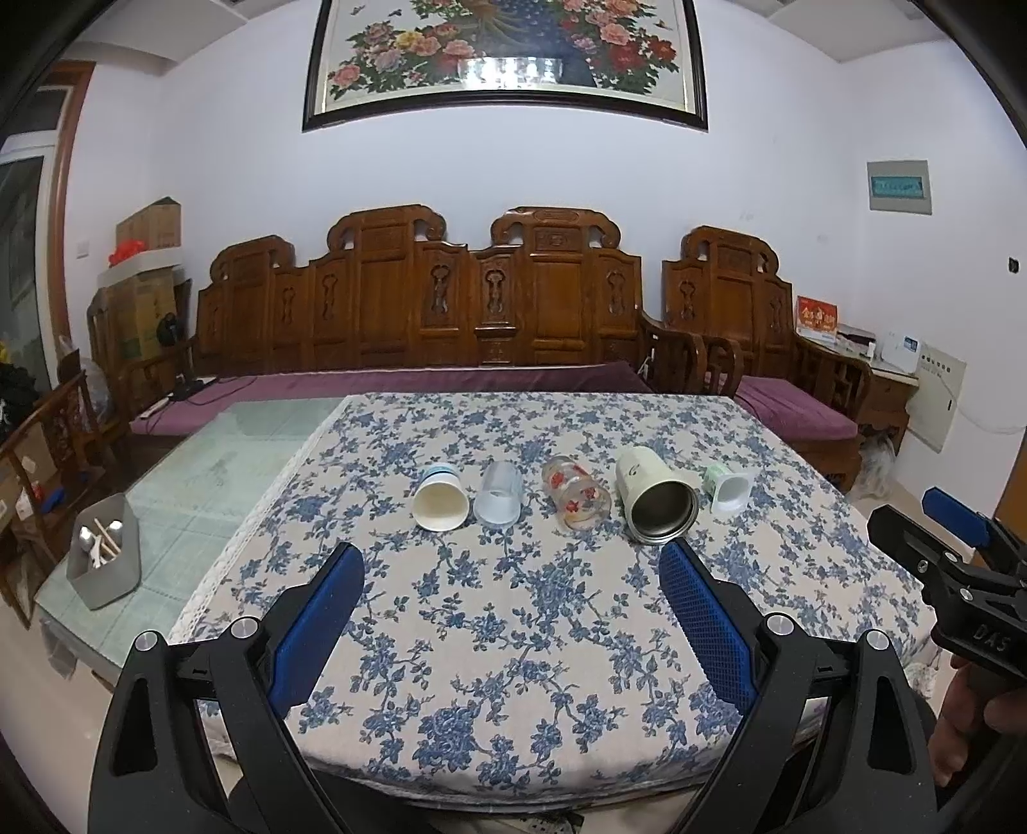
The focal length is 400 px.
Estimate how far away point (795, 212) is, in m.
1.335
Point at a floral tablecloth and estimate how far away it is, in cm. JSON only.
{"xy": [514, 641], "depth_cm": 33.5}
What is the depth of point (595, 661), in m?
0.314
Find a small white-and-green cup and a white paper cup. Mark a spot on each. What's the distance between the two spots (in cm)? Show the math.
Small white-and-green cup: at (727, 487), depth ≈ 49.9 cm
White paper cup: at (440, 502), depth ≈ 47.7 cm
Difference in the image plane ≈ 39.4 cm
Depth difference = 49.9 - 47.7 = 2.2 cm
Total distance = sqrt(difference in the image plane^2 + depth difference^2) = sqrt(39.4^2 + 2.2^2) = 39.5 cm
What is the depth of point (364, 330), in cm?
151.0
